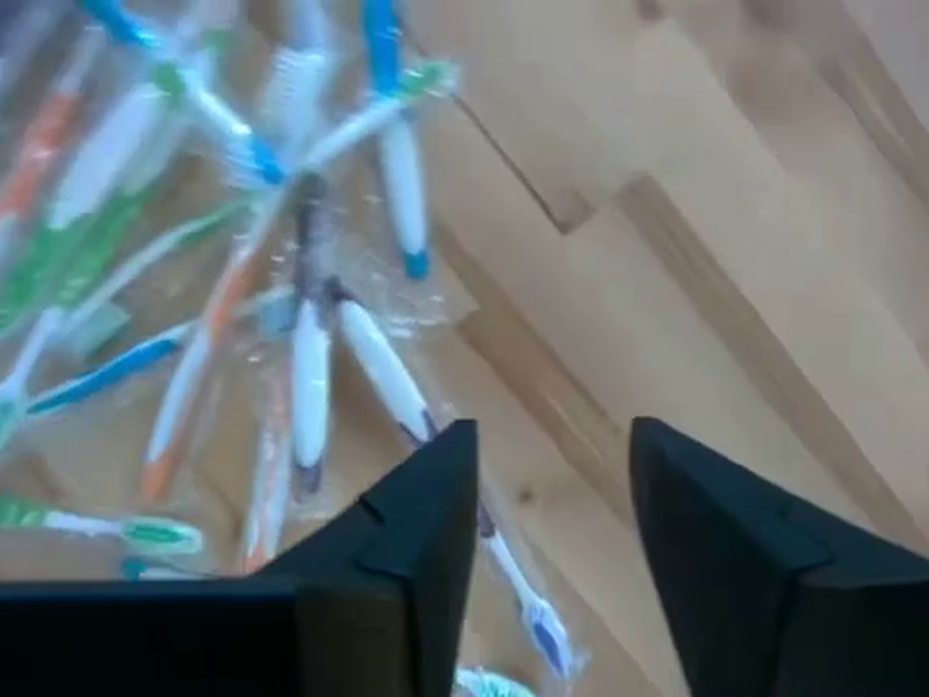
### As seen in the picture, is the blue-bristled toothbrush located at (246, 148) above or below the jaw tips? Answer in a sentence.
In the picture, the blue-bristled toothbrush located at (246, 148) is above the jaw tips.

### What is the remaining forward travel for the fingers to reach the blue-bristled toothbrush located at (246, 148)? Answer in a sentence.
The approach-axis offset between the TCP and the blue-bristled toothbrush located at (246, 148) is 0.133 m.

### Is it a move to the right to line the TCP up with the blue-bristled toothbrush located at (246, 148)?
No

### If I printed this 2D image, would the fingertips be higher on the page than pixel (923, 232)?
No.

